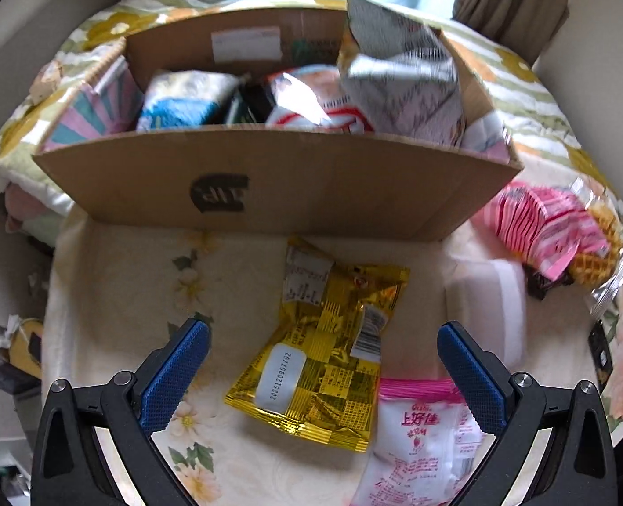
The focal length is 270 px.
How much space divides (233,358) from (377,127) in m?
0.166

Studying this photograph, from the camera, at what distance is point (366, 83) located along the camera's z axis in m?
0.096

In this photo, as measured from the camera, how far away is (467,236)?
206 mm

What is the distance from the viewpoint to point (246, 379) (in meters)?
0.142

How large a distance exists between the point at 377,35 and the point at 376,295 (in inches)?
6.61

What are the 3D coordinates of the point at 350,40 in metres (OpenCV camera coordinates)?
(0.024, -0.142, 0.139)

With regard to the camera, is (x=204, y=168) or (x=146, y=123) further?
(x=146, y=123)

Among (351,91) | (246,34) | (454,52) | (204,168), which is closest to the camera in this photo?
(351,91)

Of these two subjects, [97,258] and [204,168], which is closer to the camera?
[204,168]

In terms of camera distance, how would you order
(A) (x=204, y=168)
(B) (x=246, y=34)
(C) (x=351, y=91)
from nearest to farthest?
(C) (x=351, y=91) < (A) (x=204, y=168) < (B) (x=246, y=34)

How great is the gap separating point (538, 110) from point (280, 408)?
106.0 centimetres

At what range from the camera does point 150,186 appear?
14.4 centimetres

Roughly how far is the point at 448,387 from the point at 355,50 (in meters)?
0.229

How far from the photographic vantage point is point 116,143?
10.6 cm

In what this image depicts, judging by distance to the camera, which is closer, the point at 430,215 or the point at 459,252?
the point at 430,215

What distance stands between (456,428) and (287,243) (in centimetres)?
18.4

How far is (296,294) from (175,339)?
83 millimetres

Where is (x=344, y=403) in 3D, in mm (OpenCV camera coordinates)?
(18, 87, 138)

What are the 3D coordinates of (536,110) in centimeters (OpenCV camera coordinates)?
(74.9, -47.4, 57.3)

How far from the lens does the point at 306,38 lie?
0.623 ft

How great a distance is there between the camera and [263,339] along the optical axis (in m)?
0.178

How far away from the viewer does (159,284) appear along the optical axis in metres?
0.187

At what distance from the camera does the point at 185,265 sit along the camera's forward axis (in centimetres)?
19.3
